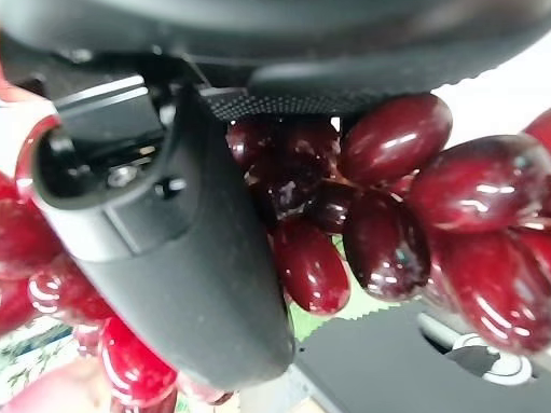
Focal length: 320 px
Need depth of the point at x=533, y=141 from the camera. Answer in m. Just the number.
0.076
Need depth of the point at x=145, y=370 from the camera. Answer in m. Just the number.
0.087
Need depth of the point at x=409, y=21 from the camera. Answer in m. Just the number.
0.047
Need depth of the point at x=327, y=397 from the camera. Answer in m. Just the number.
0.558
